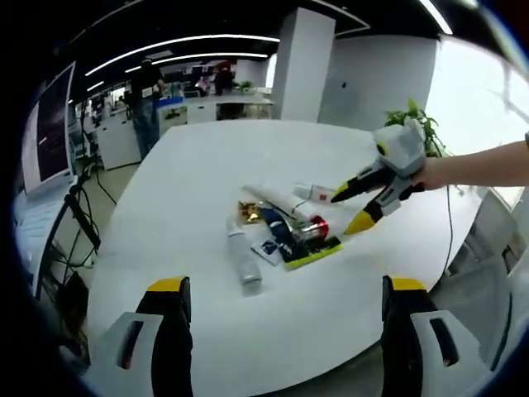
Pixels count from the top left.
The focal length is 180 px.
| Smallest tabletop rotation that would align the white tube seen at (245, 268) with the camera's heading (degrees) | 20 degrees |
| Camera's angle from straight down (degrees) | 53 degrees |
